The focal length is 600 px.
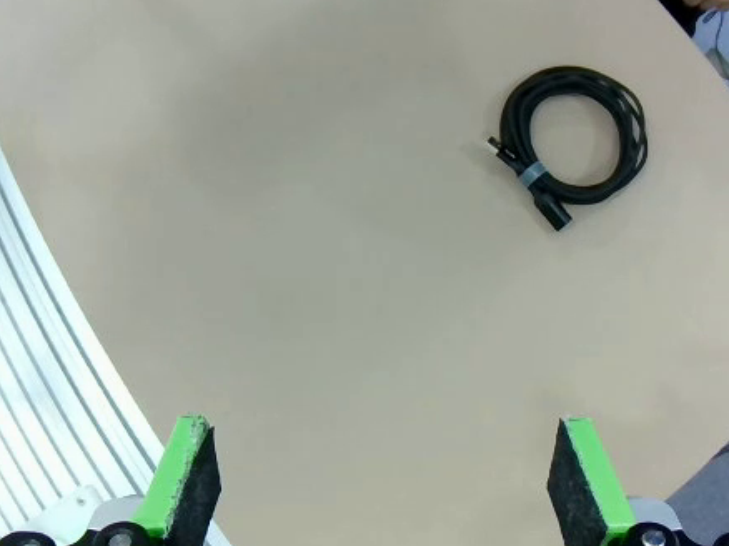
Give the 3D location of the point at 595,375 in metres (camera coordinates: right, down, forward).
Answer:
(0.184, 0.081, 0.452)

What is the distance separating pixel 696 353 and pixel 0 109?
0.672 meters

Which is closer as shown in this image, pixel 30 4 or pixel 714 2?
pixel 30 4

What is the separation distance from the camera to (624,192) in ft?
1.555

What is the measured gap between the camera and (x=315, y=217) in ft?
1.553

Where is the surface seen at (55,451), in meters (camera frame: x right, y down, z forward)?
(-0.343, 0.198, 0.588)

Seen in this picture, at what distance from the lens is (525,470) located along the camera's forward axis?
1.449 feet

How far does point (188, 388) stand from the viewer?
454 millimetres

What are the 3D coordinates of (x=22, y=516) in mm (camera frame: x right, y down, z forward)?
(-394, 279, 575)

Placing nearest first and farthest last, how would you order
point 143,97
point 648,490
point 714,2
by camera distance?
1. point 648,490
2. point 143,97
3. point 714,2

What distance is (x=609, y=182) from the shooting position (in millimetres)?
458

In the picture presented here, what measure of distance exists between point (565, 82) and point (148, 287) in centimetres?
38.3

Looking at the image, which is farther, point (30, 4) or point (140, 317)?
point (30, 4)

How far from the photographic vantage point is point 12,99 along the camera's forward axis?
49.5 centimetres

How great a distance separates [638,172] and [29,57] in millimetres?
572

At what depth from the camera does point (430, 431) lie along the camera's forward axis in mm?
448

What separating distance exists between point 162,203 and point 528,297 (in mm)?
306

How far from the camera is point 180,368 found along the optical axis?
1.498 feet

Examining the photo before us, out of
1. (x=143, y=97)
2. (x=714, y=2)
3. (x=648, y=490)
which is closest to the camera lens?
(x=648, y=490)

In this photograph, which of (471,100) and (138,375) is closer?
(138,375)

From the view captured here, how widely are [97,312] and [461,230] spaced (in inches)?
11.98

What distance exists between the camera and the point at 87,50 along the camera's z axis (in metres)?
0.500

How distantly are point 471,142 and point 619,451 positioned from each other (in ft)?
0.920
